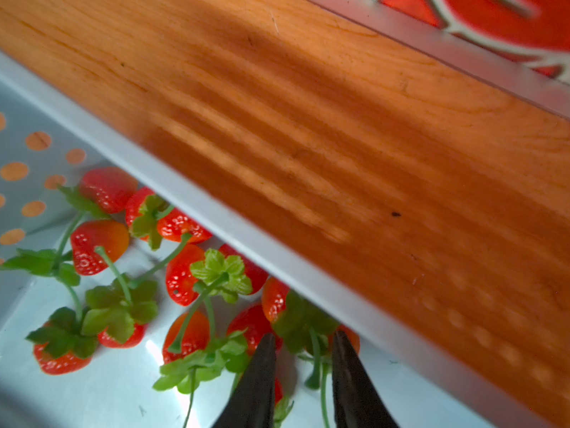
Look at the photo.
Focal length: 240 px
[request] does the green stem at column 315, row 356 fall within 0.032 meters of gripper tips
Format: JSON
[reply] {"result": true}
